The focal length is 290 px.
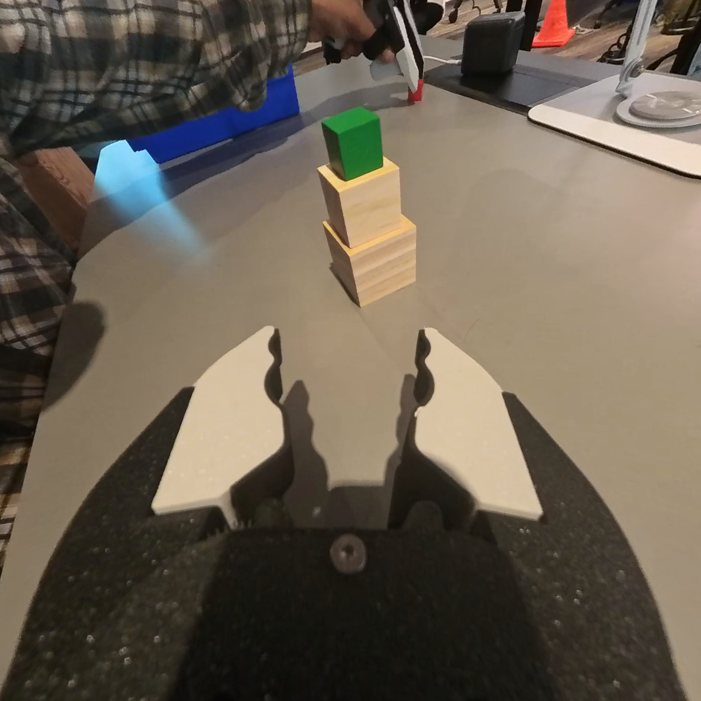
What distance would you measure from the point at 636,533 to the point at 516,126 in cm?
42.6

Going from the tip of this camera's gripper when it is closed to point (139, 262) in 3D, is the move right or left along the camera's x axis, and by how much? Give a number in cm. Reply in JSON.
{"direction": "left", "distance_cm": 24.0}

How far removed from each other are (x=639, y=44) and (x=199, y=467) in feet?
1.83

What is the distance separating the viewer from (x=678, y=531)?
127mm

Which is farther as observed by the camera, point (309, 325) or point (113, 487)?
point (309, 325)

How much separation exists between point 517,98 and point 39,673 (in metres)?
0.59

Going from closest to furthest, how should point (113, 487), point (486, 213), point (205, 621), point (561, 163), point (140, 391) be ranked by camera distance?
point (205, 621)
point (113, 487)
point (140, 391)
point (486, 213)
point (561, 163)

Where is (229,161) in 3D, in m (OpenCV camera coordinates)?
(-0.188, -0.292, 0.455)

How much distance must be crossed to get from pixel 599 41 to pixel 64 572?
4.17 meters

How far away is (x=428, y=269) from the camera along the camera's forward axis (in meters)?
0.24

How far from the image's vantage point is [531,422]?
8.0 centimetres

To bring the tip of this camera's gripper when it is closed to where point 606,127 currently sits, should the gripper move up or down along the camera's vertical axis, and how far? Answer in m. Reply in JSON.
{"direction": "up", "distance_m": 0.228}

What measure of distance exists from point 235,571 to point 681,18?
14.326 ft

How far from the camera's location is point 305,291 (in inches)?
10.12

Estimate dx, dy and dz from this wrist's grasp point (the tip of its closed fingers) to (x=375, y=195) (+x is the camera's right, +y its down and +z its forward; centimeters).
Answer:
(1.5, -8.4, 3.3)

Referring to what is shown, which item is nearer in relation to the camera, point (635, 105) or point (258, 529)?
point (258, 529)

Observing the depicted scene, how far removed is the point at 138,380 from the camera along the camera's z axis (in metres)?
0.23

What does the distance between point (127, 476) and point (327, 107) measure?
2.096 feet

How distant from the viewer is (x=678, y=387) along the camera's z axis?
0.16 meters

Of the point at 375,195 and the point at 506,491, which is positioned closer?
the point at 506,491

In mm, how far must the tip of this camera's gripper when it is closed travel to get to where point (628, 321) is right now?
182

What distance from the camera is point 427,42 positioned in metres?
0.63

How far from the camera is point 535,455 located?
71mm

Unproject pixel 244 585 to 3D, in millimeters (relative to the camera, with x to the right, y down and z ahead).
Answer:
(-16, 36, 45)

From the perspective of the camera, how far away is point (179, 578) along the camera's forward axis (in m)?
0.05

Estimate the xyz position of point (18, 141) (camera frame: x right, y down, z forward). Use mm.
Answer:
(-348, -219, 308)

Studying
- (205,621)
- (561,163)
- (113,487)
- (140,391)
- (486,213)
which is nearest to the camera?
(205,621)
